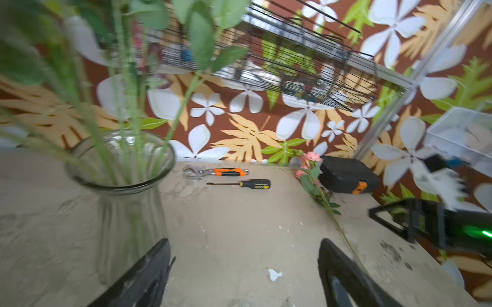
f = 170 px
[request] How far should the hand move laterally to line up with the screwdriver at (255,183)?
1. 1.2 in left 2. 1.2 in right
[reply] 2
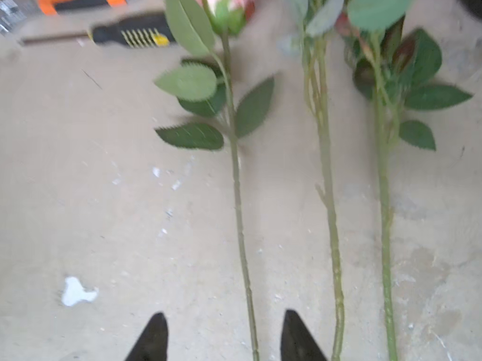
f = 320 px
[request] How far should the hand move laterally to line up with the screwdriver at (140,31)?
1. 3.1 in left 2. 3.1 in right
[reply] 1
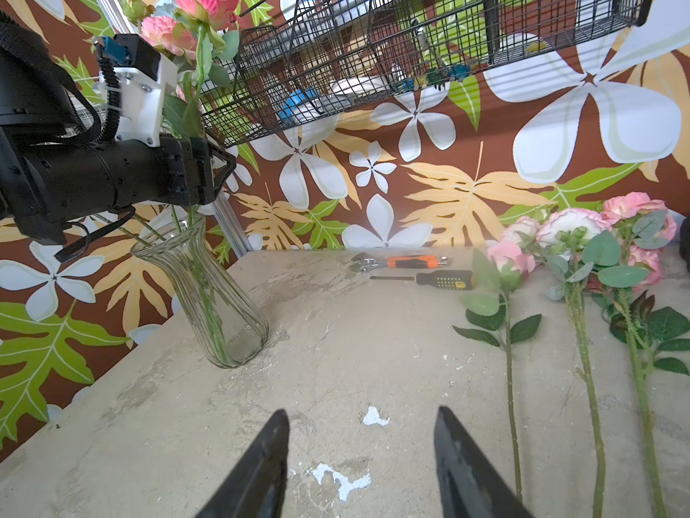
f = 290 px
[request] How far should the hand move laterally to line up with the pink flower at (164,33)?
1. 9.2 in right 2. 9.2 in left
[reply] 2
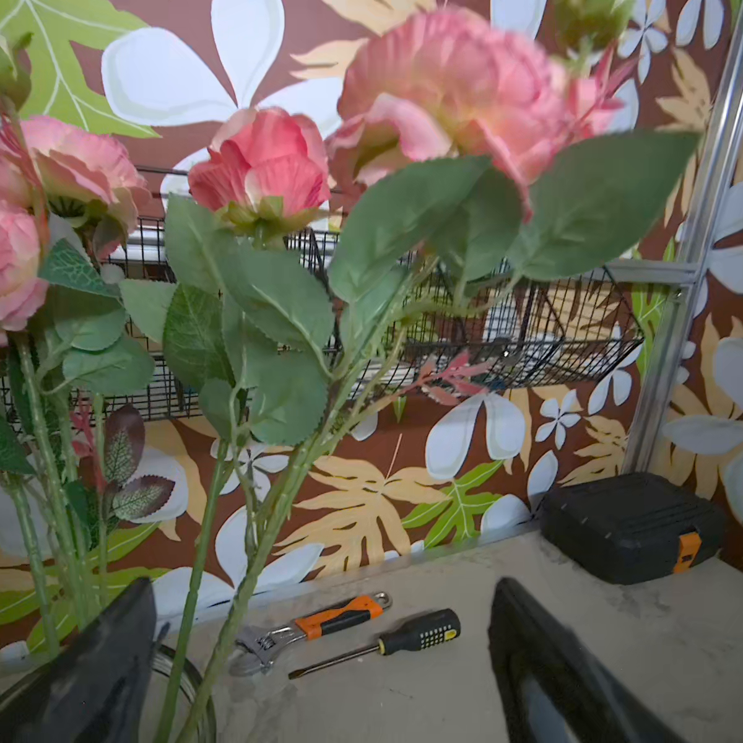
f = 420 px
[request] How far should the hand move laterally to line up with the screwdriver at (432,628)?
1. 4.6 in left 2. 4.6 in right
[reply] 2
